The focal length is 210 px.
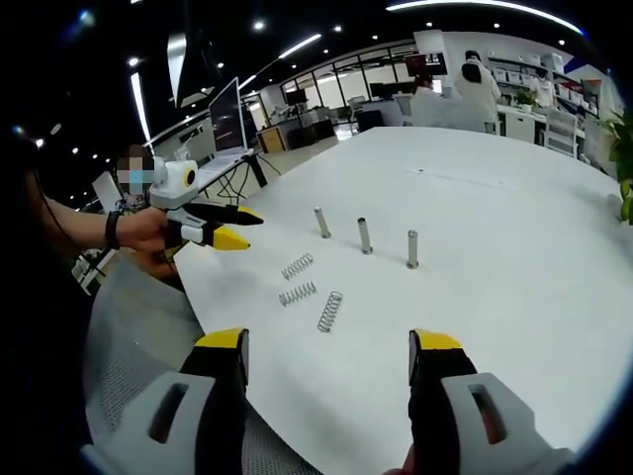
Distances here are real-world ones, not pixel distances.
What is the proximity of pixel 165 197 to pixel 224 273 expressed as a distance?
19.8 cm

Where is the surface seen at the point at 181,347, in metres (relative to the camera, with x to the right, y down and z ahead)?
(-0.241, 0.177, 0.257)

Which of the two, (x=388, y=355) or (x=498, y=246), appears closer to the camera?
(x=388, y=355)

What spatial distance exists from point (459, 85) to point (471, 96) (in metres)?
0.198

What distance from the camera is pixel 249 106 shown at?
496.7 cm

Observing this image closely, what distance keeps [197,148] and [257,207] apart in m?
5.750

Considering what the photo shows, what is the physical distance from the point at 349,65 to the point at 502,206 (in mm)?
6571

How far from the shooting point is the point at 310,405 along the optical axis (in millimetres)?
165

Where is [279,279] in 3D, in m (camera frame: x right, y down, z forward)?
(-0.073, 0.059, 0.323)

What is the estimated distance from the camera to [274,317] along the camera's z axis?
0.267m

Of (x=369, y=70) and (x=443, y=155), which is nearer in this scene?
(x=443, y=155)

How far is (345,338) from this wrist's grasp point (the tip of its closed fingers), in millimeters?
105

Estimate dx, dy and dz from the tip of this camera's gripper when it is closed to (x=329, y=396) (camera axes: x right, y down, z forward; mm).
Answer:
(0, 92, 43)

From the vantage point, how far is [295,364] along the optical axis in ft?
0.676

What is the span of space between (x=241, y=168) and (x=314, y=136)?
1990mm

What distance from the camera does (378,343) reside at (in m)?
0.202

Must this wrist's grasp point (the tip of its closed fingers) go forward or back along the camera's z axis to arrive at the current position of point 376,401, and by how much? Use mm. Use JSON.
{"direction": "forward", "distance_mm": 27}

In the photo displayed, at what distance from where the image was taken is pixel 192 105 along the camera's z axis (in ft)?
13.281

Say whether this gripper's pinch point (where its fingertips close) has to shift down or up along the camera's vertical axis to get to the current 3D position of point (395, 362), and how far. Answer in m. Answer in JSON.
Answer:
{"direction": "down", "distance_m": 0.061}

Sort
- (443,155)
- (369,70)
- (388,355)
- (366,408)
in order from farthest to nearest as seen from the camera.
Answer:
(369,70), (443,155), (388,355), (366,408)

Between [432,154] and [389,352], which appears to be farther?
[432,154]

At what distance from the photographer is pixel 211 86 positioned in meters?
3.675

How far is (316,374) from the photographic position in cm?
19.1

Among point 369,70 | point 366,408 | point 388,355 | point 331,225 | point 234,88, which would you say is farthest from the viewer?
point 369,70

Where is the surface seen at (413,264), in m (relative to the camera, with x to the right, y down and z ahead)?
(0.119, 0.031, 0.264)

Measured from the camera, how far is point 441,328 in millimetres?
190

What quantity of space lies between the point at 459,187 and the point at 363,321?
36.5 centimetres
